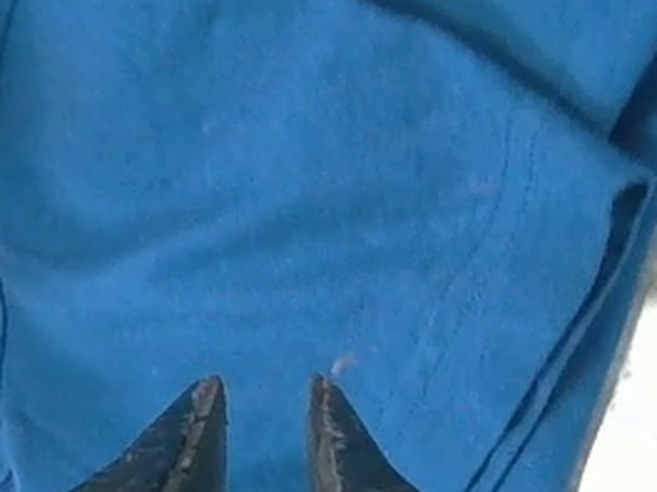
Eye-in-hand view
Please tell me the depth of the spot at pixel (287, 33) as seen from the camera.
20.0 centimetres
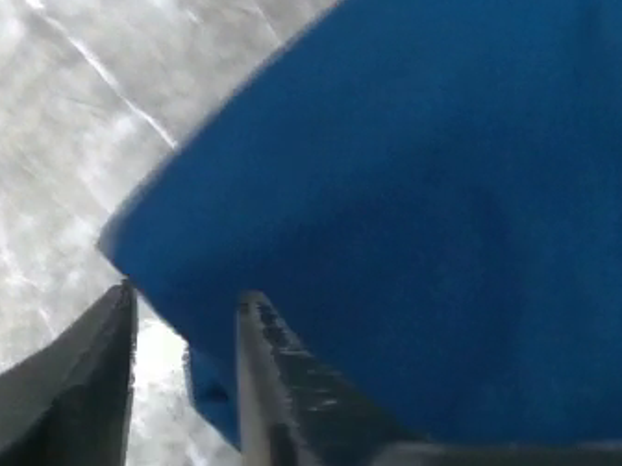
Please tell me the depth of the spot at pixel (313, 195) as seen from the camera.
21.4 centimetres
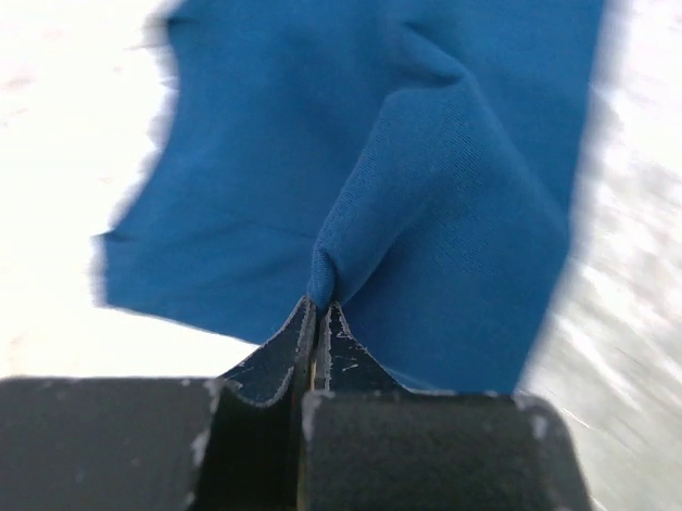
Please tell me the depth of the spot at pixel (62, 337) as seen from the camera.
26.9 centimetres
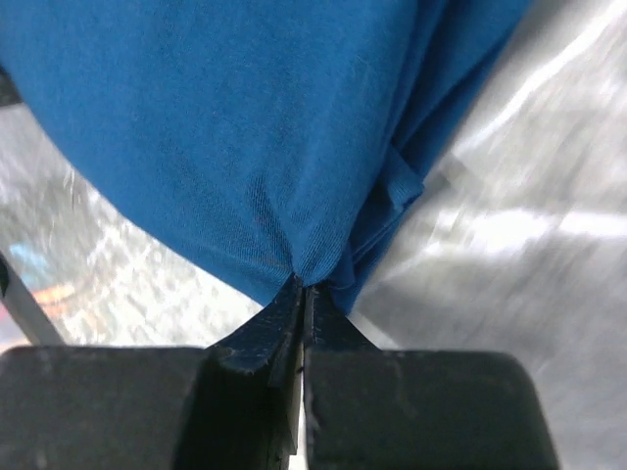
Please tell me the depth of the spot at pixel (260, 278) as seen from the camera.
15.2 centimetres
